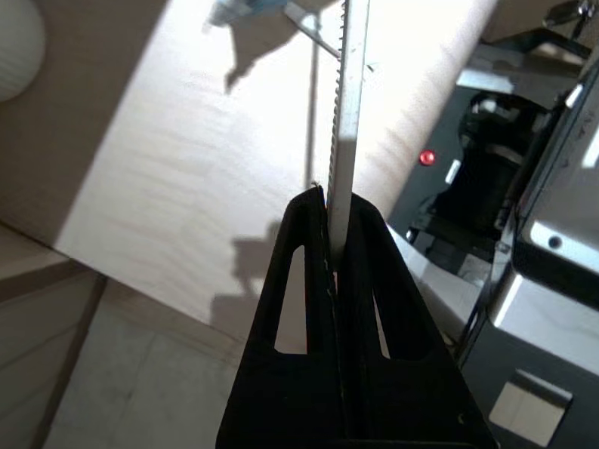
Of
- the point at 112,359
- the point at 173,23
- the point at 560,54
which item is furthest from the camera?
the point at 112,359

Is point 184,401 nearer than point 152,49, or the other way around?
point 152,49

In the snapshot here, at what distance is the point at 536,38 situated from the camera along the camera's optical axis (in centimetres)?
87.2

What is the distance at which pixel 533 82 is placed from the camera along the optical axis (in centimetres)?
84.8

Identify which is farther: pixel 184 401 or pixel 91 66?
pixel 184 401

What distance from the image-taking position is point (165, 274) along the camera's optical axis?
0.353m

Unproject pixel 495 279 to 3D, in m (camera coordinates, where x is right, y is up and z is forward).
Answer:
(0.184, -0.052, 0.467)

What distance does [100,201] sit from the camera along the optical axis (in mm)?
349

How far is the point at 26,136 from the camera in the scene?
1.134 feet

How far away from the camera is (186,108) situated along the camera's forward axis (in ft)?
1.133

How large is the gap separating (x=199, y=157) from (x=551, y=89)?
73.2 centimetres

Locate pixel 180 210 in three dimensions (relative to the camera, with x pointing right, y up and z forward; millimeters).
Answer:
(-85, 10, 350)

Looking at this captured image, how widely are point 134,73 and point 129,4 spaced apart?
48 millimetres

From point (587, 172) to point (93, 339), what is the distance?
119.8 cm

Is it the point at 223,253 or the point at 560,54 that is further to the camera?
the point at 560,54

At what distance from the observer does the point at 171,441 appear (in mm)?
1282

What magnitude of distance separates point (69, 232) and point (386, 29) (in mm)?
268

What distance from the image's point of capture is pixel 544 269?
448 millimetres

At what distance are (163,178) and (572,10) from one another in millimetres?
505

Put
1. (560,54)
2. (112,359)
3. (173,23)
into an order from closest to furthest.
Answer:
(173,23), (560,54), (112,359)

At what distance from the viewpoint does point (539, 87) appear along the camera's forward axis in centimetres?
84.7

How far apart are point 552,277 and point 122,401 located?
1156 mm

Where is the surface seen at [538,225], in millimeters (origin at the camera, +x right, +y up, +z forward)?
(214, -1, 445)
